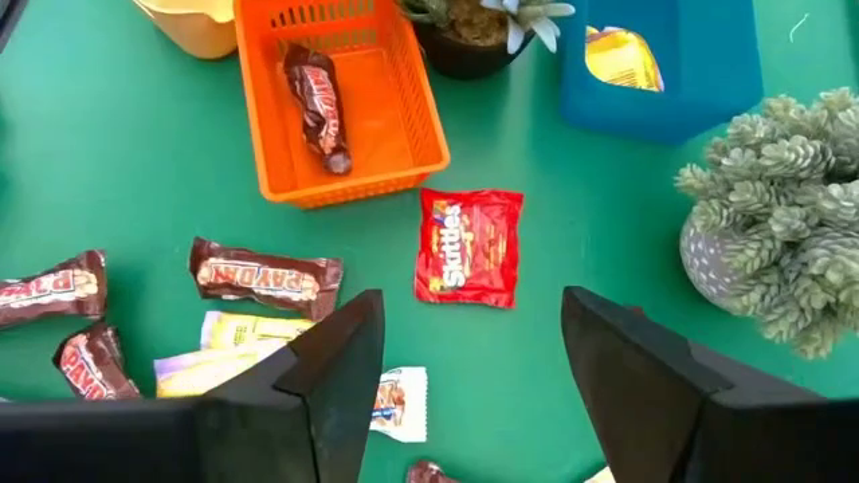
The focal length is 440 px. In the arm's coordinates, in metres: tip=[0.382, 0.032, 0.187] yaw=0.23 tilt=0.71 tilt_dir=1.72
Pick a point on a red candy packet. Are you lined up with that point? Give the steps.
Red candy packet: at (466, 273)
Going straight down, the gripper lands at: (424, 365)
Error right in the image ≈ 0.028 m
Error up in the image ≈ 0.061 m
Image right, in the arm's axes = (cos(yaw), sin(yaw)) = (cos(0.23), sin(0.23)) = (0.974, 0.228)
Image up, in the arm's axes = (-sin(yaw), cos(yaw)) = (-0.228, 0.974)
Move = error right * image right + error up * image up = 0.028 * (0.974, 0.228) + 0.061 * (-0.228, 0.974) = (0.013, 0.066) m
New position = tip + move = (0.382, 0.032) + (0.013, 0.066) = (0.395, 0.098) m
Length of the move = sqrt(0.013^2 + 0.066^2) = 0.067 m
Lined up (within 0.02 m)? 0.067 >= 0.02, so no
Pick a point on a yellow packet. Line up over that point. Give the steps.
Yellow packet: at (231, 329)
Going straight down, the gripper lands at: (424, 365)
Error right in the image ≈ -0.122 m
Error up in the image ≈ 0.020 m
Image right, in the arm's axes = (cos(yaw), sin(yaw)) = (cos(0.23), sin(0.23)) = (0.974, 0.228)
Image up, in the arm's axes = (-sin(yaw), cos(yaw)) = (-0.228, 0.974)
Move = error right * image right + error up * image up = -0.122 * (0.974, 0.228) + 0.020 * (-0.228, 0.974) = (-0.123, -0.008) m
New position = tip + move = (0.382, 0.032) + (-0.123, -0.008) = (0.259, 0.024) m
Length of the move = sqrt((-0.123)^2 + (-0.008)^2) = 0.123 m
Lined up before the move (within 0.02 m)? 0.123 >= 0.02, so no
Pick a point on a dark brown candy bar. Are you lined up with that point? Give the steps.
Dark brown candy bar: at (309, 66)
Going straight down, the gripper lands at: (424, 365)
Error right in the image ≈ -0.085 m
Error up in the image ≈ 0.200 m
Image right, in the arm's axes = (cos(yaw), sin(yaw)) = (cos(0.23), sin(0.23)) = (0.974, 0.228)
Image up, in the arm's axes = (-sin(yaw), cos(yaw)) = (-0.228, 0.974)
Move = error right * image right + error up * image up = -0.085 * (0.974, 0.228) + 0.200 * (-0.228, 0.974) = (-0.128, 0.175) m
New position = tip + move = (0.382, 0.032) + (-0.128, 0.175) = (0.254, 0.207) m
Length of the move = sqrt((-0.128)^2 + 0.175^2) = 0.217 m
Lined up (within 0.02 m)? 0.217 >= 0.02, so no
